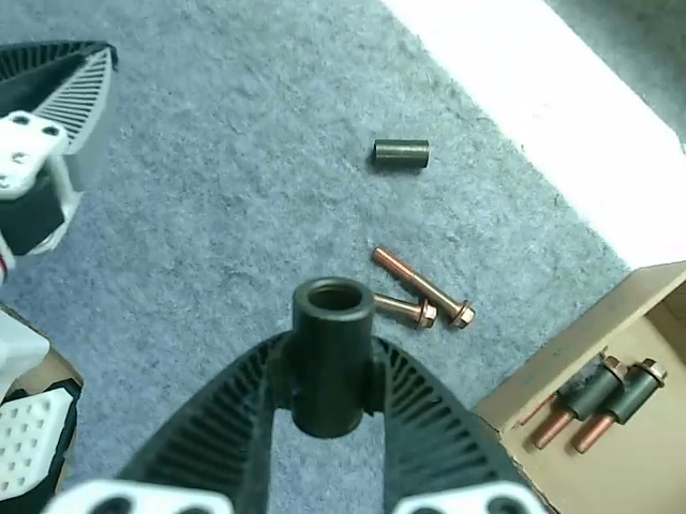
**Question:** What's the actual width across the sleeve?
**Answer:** About 19mm.

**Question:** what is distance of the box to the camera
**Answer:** About 268mm.

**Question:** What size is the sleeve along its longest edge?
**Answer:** About 37mm.

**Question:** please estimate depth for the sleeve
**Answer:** About 98mm.

